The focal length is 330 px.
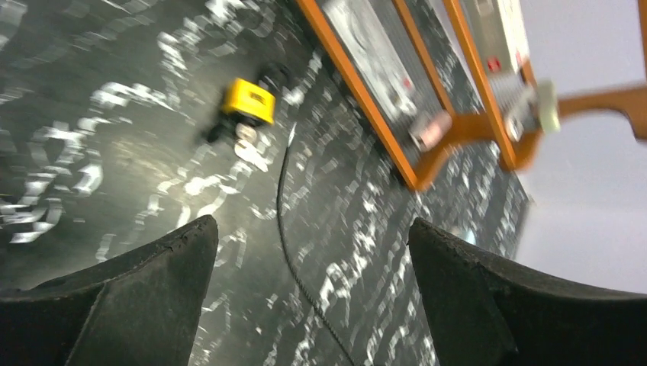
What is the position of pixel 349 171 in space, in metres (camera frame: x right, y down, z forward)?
(0.045, -0.021, 0.463)

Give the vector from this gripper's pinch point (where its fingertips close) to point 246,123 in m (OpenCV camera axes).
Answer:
(-0.072, -0.083, 0.196)

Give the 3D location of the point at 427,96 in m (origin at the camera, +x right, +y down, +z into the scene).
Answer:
(0.183, -0.149, 0.548)

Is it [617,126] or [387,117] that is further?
[617,126]

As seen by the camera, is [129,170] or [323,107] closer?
[129,170]

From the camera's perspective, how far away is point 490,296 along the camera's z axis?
0.08 m

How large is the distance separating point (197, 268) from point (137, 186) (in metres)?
0.21

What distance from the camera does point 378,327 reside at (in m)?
0.50

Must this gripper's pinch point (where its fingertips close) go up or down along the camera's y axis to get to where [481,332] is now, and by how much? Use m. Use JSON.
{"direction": "down", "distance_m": 0.020}

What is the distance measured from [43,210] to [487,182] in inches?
29.98

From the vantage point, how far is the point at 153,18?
30.4 centimetres

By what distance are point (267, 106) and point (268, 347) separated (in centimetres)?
27.4

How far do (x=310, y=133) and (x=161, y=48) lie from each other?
0.19 metres

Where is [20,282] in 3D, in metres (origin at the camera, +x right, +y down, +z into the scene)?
(-0.225, 0.073, 0.247)

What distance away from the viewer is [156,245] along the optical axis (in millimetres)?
105

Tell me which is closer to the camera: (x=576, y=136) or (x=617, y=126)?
(x=617, y=126)

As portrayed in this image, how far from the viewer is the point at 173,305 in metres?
0.10

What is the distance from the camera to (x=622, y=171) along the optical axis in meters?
0.71

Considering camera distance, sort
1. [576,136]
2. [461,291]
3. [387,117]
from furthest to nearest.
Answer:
[576,136], [387,117], [461,291]

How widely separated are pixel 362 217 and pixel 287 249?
0.439ft

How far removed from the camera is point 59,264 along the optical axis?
0.26 m

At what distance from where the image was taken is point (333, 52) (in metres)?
0.41

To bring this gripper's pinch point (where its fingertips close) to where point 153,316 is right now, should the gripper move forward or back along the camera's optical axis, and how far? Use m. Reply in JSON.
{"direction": "back", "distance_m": 0.058}

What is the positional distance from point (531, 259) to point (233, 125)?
85.6 centimetres

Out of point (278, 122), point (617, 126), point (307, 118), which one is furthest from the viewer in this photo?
point (617, 126)

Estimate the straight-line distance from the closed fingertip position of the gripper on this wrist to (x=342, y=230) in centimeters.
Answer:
30.9

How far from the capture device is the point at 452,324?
10.2 cm
